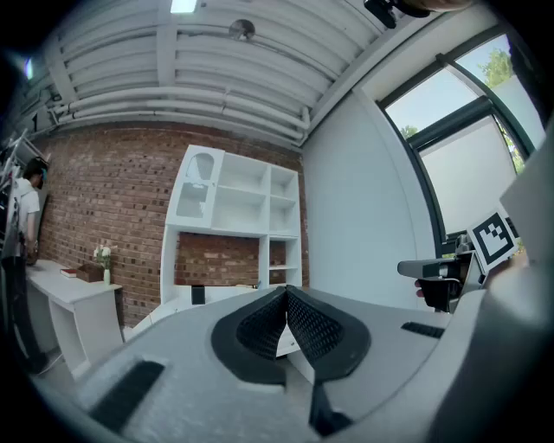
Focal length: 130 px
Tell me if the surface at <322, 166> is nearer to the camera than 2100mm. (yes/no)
Yes
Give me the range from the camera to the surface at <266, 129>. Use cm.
138.8cm
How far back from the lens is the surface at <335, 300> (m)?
0.080m
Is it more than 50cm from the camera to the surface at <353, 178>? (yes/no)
Yes
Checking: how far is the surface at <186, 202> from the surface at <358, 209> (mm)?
1266mm
